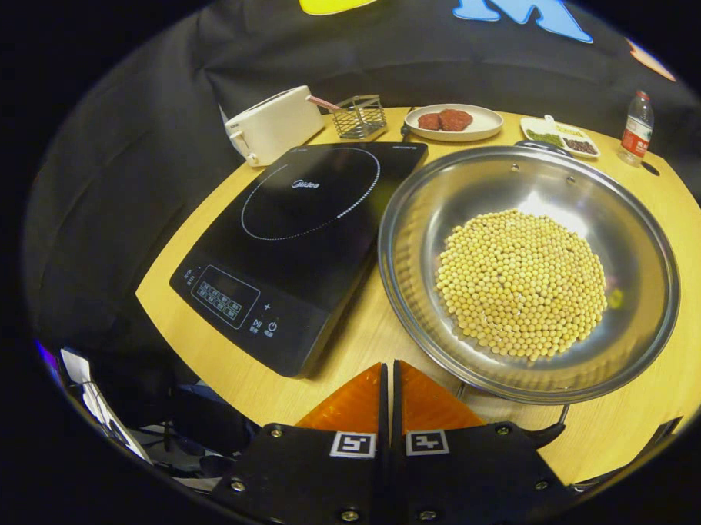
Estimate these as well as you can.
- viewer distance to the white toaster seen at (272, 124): 430 millimeters.
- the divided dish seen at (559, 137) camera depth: 295 millimeters.
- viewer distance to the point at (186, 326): 308 millimeters.
